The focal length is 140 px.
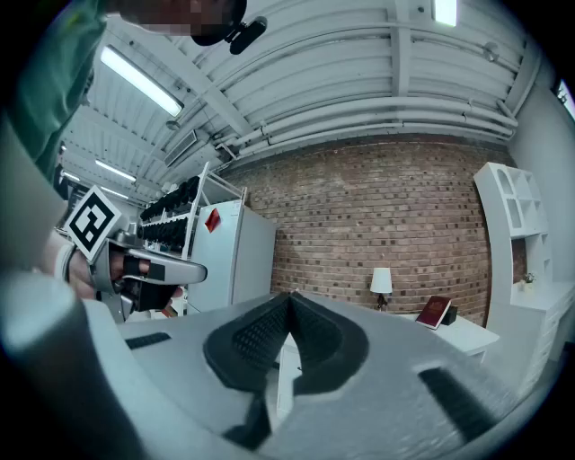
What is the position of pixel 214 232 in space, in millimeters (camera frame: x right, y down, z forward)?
(-550, 45, 931)

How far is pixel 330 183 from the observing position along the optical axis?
1.31 meters

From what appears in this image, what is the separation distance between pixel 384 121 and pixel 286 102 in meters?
1.17

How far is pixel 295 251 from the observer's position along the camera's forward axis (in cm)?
129.0

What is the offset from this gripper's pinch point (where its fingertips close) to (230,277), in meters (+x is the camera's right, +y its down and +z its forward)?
(-0.358, 0.268, 0.679)

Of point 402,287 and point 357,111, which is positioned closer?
point 402,287

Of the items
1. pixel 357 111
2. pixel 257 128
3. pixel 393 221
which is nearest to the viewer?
pixel 393 221

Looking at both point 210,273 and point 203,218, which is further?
point 203,218

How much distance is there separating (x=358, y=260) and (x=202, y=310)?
1282mm

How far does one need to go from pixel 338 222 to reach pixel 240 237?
2.751 feet

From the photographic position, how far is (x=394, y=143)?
1.10m

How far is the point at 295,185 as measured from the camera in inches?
58.37

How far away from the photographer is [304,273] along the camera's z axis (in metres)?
1.20

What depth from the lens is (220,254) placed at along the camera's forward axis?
85.2cm

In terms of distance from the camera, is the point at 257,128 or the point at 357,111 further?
the point at 257,128

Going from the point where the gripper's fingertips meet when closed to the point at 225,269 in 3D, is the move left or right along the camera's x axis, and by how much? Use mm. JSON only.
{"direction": "left", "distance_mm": 403}

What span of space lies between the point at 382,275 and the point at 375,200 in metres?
0.65

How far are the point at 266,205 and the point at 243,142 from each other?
0.88 metres

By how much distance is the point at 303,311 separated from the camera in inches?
3.36

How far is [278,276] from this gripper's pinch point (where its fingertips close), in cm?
127.2

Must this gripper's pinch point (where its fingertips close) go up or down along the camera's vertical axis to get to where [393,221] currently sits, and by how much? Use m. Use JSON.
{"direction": "up", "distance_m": 0.093}

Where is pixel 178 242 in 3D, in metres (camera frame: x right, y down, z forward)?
(-0.937, 0.136, 0.964)

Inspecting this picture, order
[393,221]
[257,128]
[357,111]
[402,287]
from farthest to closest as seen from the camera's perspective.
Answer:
[257,128]
[357,111]
[393,221]
[402,287]

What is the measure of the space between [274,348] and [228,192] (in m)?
1.70

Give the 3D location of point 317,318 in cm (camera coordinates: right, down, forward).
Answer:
(1.8, 5.6, 7.2)

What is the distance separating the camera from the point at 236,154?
1828mm

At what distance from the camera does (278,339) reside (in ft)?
0.27
